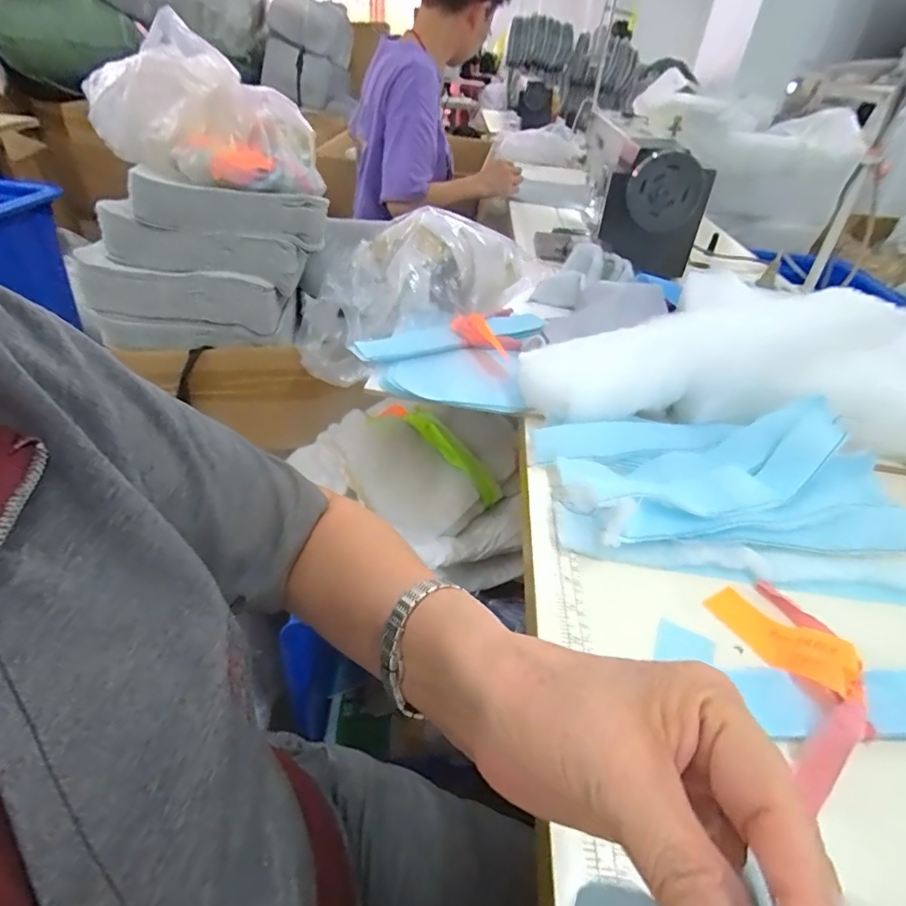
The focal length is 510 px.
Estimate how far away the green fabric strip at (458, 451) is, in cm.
74.4
